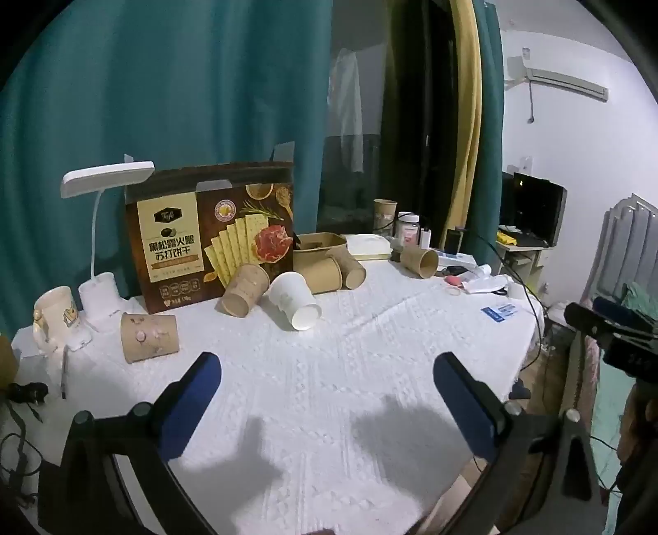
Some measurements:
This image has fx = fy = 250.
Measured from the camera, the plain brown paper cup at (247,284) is 42 cm away.
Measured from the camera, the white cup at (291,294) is 40 cm away.
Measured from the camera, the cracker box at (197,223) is 40 cm away.
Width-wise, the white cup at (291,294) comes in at 6 cm.
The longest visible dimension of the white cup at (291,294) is 10 cm.
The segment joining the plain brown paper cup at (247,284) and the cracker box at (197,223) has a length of 14 cm.
